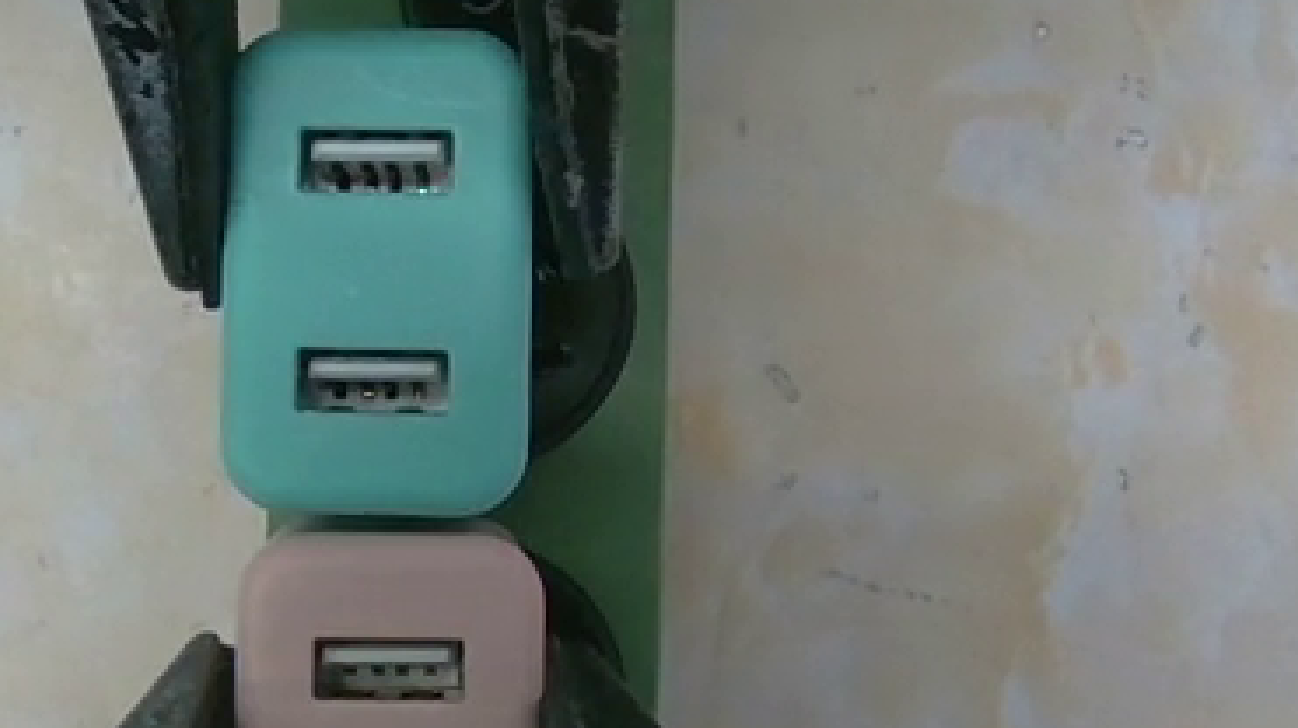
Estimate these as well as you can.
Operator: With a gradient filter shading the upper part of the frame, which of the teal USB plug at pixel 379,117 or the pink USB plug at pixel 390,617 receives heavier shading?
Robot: the teal USB plug
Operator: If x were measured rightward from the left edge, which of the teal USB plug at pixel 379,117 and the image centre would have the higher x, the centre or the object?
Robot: the centre
